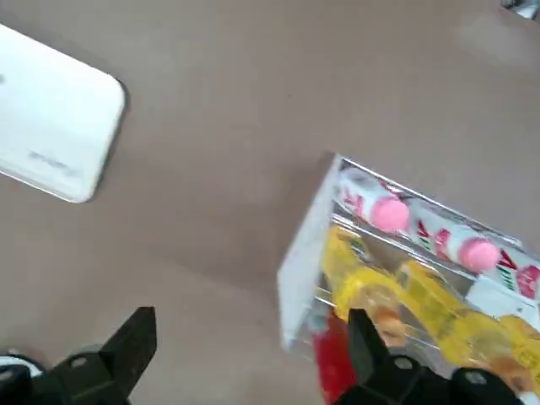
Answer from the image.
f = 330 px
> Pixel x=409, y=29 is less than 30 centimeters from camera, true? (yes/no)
No.
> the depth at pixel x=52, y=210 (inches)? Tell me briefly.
From the viewpoint of this photo, pixel x=52, y=210 is 22.2 inches away.
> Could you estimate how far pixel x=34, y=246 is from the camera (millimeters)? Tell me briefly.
Looking through the camera, pixel x=34, y=246 is about 578 millimeters away.
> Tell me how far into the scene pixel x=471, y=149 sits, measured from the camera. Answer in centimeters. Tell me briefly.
The estimated depth of pixel x=471, y=149 from the camera is 54.8 centimeters.
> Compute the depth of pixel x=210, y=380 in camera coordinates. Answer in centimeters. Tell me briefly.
The distance between the lens and pixel x=210, y=380 is 64.1 centimeters.
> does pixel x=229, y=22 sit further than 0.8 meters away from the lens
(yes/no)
No.
